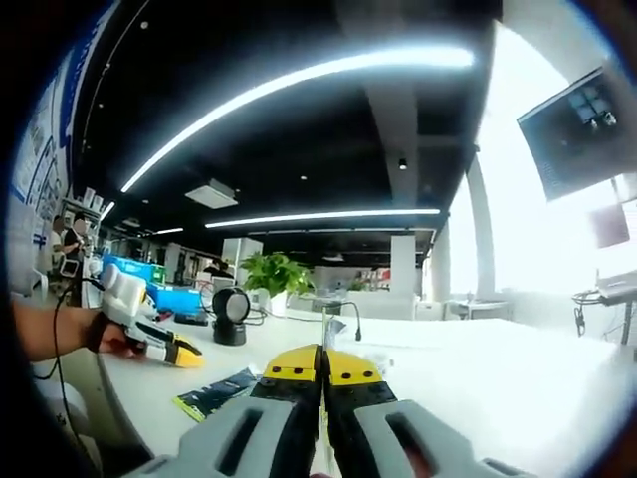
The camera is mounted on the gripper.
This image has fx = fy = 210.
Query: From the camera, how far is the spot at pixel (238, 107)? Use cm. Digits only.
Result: 170
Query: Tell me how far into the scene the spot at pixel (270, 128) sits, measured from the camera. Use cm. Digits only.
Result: 237
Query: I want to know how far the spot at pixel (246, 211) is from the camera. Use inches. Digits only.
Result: 182
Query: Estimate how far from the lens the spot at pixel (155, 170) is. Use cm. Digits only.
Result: 289
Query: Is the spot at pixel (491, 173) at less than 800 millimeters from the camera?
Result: no
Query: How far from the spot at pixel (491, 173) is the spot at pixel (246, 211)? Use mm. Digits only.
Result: 4724
